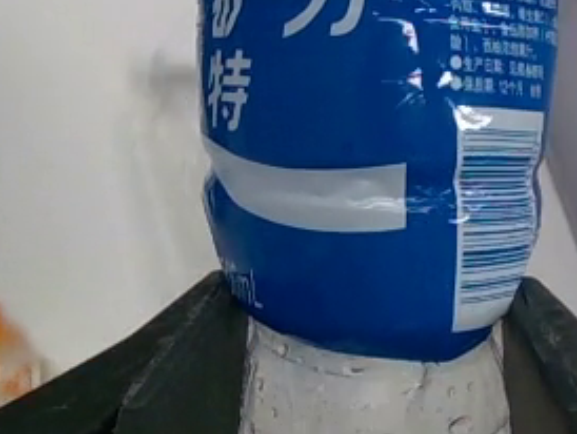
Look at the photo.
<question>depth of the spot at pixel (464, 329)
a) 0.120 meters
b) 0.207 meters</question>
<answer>a) 0.120 meters</answer>
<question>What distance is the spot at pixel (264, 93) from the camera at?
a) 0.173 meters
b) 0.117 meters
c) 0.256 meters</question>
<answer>b) 0.117 meters</answer>
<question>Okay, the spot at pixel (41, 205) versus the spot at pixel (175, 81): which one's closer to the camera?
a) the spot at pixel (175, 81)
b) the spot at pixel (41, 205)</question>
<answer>b) the spot at pixel (41, 205)</answer>
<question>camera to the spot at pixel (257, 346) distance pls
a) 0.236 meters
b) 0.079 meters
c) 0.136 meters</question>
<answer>c) 0.136 meters</answer>
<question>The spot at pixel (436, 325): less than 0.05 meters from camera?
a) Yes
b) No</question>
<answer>b) No</answer>
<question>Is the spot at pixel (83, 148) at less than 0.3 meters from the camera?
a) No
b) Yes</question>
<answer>a) No</answer>
